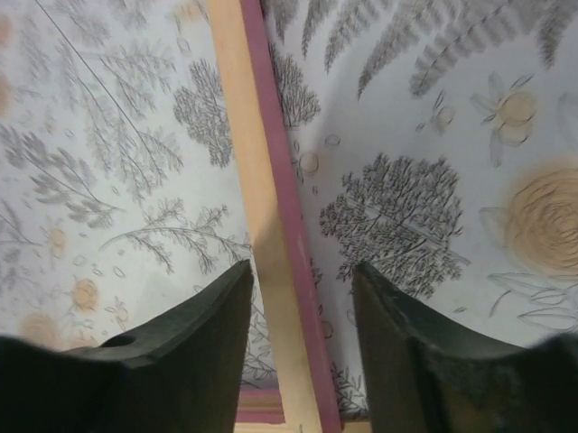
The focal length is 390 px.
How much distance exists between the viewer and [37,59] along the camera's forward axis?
23.5 cm

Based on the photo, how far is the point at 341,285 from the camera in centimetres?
16.4

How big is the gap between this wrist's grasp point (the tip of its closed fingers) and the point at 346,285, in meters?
0.026

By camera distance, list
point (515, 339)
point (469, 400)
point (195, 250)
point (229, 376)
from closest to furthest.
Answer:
point (469, 400)
point (229, 376)
point (515, 339)
point (195, 250)

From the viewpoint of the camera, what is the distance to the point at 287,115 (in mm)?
171

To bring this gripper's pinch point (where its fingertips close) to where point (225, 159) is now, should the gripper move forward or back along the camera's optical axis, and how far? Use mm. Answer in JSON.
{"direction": "forward", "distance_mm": 36}

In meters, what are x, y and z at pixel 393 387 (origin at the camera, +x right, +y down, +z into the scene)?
(0.022, 0.036, 0.081)

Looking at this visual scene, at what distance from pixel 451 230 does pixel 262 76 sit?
0.320 feet

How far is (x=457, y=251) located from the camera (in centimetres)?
14.5

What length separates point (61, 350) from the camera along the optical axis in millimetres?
239

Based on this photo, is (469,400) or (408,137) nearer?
(469,400)

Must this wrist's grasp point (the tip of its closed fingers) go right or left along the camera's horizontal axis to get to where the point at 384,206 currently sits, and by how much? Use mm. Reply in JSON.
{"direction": "right", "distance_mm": 33}

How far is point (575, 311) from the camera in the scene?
13.0cm

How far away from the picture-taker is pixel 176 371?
0.065m

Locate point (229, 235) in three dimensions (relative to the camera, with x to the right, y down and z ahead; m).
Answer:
(-0.028, 0.009, 0.186)

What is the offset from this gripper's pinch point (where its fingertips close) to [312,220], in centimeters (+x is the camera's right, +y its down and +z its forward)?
(0.6, -1.8, 1.9)

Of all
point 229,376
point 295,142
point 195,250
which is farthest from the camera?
point 195,250

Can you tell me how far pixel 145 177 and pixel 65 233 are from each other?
70 millimetres

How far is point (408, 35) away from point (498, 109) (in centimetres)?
4.5

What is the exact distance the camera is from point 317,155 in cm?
16.6

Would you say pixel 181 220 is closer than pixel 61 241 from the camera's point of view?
Yes

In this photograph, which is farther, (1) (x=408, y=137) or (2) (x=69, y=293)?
(2) (x=69, y=293)

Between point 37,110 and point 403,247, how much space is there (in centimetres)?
22.5

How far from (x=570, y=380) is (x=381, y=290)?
7.5 centimetres

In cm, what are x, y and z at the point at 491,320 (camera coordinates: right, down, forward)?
(7.5, 3.9, 14.1)

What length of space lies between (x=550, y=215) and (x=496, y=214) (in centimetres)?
1.7

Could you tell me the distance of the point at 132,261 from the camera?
0.694 ft
